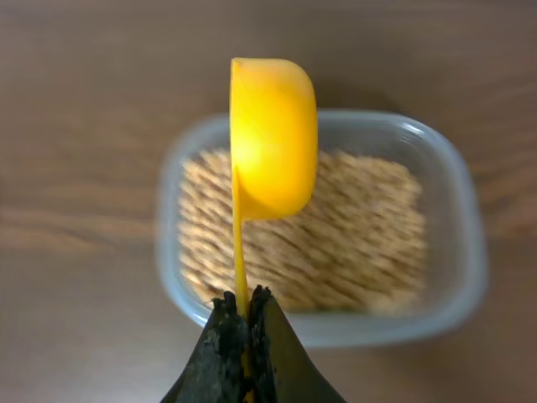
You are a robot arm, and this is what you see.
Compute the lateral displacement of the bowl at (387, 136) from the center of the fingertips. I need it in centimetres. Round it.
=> For the bowl at (387, 136): 9 cm right.
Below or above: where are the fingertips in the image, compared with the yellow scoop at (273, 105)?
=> The fingertips appear below the yellow scoop at (273, 105) in the image.
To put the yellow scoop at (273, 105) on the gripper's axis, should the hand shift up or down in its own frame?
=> Move the gripper up.
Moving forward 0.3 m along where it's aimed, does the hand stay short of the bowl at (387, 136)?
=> No.
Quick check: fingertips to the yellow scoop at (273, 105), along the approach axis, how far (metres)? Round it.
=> 0.05 m from the fingertips.
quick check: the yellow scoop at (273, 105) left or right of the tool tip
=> My answer: right.
